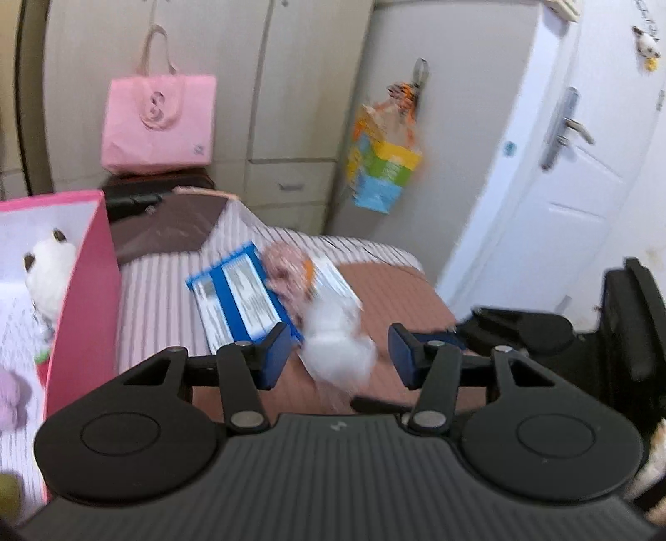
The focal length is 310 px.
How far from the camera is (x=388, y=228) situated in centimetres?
90.6

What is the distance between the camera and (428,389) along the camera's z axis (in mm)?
73

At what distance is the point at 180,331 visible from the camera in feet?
0.866

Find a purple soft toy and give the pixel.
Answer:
(13,395)

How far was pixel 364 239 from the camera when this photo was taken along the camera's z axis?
3.467 feet

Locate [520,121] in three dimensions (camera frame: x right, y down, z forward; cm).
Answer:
(37.4, -27.4, 50.7)

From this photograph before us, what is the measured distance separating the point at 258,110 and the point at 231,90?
0.117 meters

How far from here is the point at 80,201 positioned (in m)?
0.215

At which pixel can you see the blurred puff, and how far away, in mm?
(339, 345), 242 mm

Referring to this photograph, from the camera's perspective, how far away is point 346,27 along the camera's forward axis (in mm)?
827

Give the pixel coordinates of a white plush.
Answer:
(50, 271)

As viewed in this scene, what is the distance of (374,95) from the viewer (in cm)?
92.9

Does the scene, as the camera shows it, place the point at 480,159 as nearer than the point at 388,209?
Yes

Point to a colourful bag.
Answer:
(383, 166)

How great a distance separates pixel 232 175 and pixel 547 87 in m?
0.959

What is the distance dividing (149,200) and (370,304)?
0.648 m

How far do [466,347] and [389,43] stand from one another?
98.3 centimetres

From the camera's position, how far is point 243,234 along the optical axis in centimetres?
46.6

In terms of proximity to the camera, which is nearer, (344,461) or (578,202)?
(344,461)

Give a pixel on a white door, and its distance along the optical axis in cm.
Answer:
(561, 166), 61.8 cm

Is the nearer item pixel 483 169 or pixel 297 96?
pixel 483 169

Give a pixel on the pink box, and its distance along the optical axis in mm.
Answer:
(79, 300), 152 mm

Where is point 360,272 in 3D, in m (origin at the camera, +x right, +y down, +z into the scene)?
(0.032, 0.020, 0.402)
